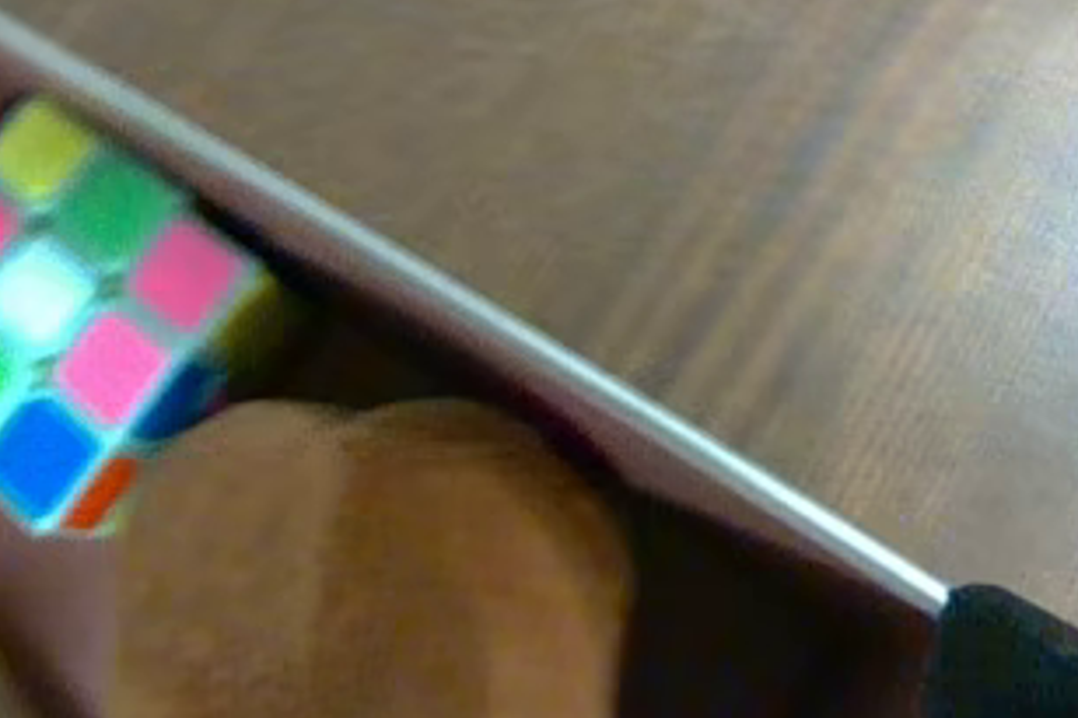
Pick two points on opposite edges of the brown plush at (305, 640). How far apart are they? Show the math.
True size ≈ 7.3 cm
Endpoints: (117, 640), (621, 640)
Size in pixels = 621 - 117 = 504 px
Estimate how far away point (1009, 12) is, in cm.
24.4
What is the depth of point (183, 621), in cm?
15.5
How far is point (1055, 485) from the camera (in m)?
0.216
